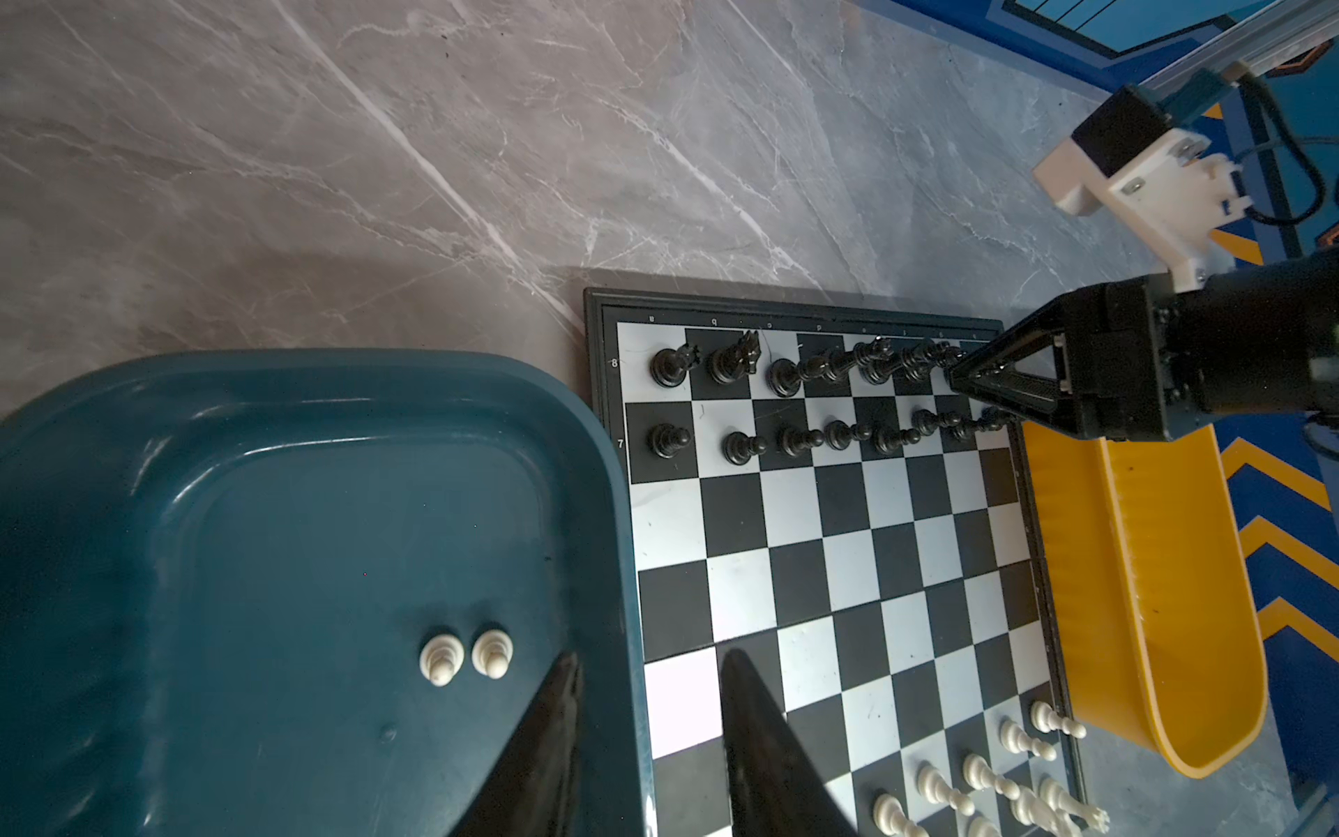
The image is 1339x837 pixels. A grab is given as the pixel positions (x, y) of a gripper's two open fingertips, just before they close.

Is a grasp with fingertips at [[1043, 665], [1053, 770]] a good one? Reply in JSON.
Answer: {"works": true}

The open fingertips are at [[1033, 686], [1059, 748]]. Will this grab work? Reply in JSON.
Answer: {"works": true}

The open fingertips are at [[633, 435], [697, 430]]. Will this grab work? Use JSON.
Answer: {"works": true}

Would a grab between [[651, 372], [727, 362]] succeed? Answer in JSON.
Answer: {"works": false, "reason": "misses"}

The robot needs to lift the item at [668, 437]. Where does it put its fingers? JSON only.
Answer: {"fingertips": [[637, 441], [694, 441]]}

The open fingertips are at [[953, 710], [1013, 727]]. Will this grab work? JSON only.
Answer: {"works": false, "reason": "misses"}

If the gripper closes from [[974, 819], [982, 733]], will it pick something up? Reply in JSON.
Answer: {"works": true}

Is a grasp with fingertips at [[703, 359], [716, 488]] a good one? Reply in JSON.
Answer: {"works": false, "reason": "slips"}

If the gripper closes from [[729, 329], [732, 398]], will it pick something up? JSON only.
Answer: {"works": true}

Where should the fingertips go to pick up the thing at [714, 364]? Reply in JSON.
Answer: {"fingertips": [[716, 303], [734, 425]]}

